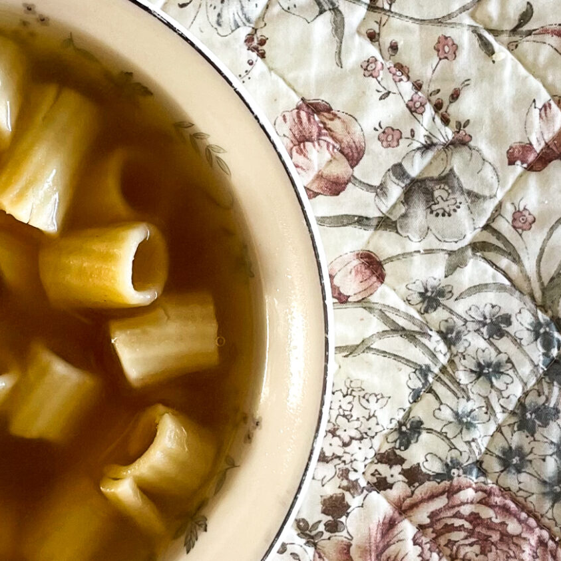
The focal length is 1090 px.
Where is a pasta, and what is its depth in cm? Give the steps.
Location: (44, 159)
Opposite edges: (17, 220), (75, 91)
Apparent span = √((75 - 17)² + (220 - 91)²) = 141 px
Real span ≈ 3.0 cm
Distance = focal length × real span / apparent span = 1090 × 3.0 / 141 = 23.2 cm
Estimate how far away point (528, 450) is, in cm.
24.6
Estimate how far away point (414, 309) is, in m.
0.24
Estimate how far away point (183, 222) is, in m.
0.23
